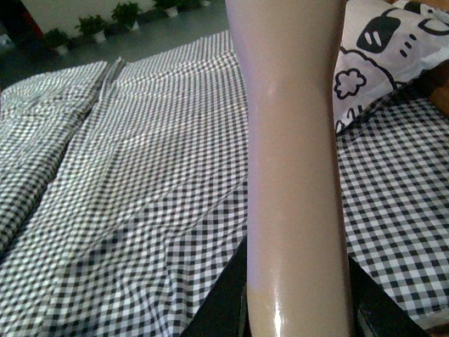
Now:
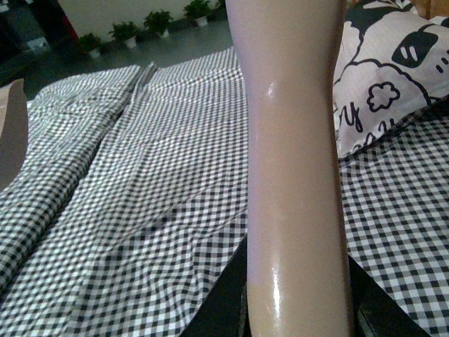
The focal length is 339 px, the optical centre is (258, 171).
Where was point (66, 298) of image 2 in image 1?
[37, 308]
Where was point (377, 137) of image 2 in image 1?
[346, 124]
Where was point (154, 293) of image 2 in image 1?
[127, 296]
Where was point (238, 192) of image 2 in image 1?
[210, 187]
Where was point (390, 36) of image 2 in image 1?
[354, 21]
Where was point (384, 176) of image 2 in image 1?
[355, 163]
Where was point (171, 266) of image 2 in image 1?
[145, 268]
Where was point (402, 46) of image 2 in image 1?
[366, 31]
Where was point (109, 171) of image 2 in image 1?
[78, 173]
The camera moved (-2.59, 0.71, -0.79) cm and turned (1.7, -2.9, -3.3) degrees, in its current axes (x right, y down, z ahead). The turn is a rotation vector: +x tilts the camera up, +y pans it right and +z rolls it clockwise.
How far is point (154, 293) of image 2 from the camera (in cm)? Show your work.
Same point in image 1: (127, 296)
Lens distortion: small
Without the rotation = (127, 296) rotated by (-1.7, 2.9, 3.3) degrees = (138, 298)
Parallax in x = 138 - 154 = -16 px
Pixels from centre = 138 - 258 = -120 px
Depth = (focal length * move right - pixels from centre * move ahead) / parallax = (339 * (-2.59) - (-120) * (-0.79)) / (-16) = (-878.01 - 94.8) / (-16) = -972.81 / (-16) = 60.8 cm
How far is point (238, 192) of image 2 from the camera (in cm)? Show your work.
Same point in image 1: (210, 187)
Lens distortion: small
Without the rotation = (210, 187) rotated by (-1.7, 2.9, 3.3) degrees = (226, 195)
Parallax in x = 226 - 238 = -12 px
Pixels from centre = 226 - 258 = -32 px
Depth = (focal length * move right - pixels from centre * move ahead) / parallax = (339 * (-2.59) - (-32) * (-0.79)) / (-12) = (-878.01 - 25.28) / (-12) = -903.29 / (-12) = 75.3 cm
